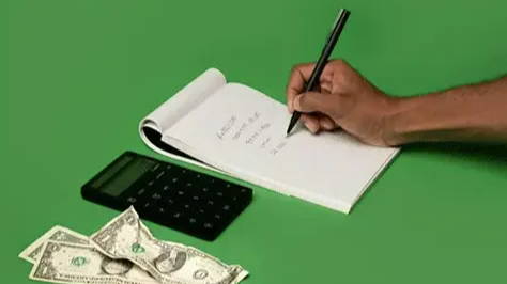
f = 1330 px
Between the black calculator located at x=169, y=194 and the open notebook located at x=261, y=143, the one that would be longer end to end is the open notebook.
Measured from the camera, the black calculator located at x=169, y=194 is 1.18 meters away.
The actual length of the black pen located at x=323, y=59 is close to 0.14 meters.
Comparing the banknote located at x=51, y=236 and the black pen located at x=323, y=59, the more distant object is the black pen.
